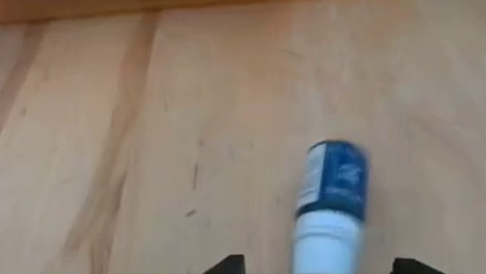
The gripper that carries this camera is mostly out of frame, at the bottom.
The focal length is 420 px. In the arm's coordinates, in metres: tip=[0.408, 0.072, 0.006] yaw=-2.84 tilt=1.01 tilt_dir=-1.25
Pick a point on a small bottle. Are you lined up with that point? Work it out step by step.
Small bottle: pixel (325, 223)
Spot straight below the gripper: (316, 269)
Error right in the picture: about 0.002 m
Error up in the picture: about 0.008 m
Picture right, in the arm's axes = (cos(yaw), sin(yaw)) = (cos(-2.84), sin(-2.84)) = (-0.955, -0.297)
Picture up, in the arm's axes = (-sin(yaw), cos(yaw)) = (0.297, -0.955)
Move = error right * picture right + error up * picture up = 0.002 * (-0.955, -0.297) + 0.008 * (0.297, -0.955) = (0.000, -0.008) m
New position = tip + move = (0.408, 0.072) + (0.000, -0.008) = (0.408, 0.064) m
Distance to move = sqrt(0.000^2 + (-0.008)^2) = 0.008 m
Lined up (within 0.02 m)? 0.008 < 0.02, so yes
